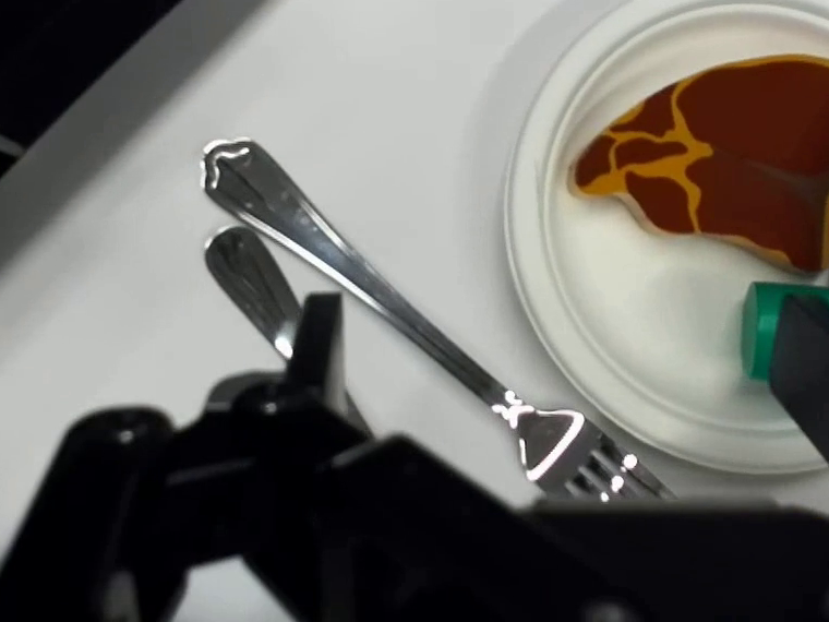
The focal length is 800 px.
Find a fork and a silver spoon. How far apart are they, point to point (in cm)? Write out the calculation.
Fork: at (577, 465), depth ≈ 24.8 cm
Silver spoon: at (242, 265), depth ≈ 25.0 cm
Difference across the image ≈ 12.1 cm
Depth difference = 25.0 − 24.8 = 0.2 cm
Total distance = √(difference across the image² + depth difference²) = √(12.1² + 0.2²) = 12.1 cm
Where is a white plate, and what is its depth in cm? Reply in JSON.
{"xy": [631, 292], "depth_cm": 25.1}
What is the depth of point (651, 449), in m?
0.248
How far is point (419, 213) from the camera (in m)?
0.253
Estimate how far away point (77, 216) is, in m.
0.251
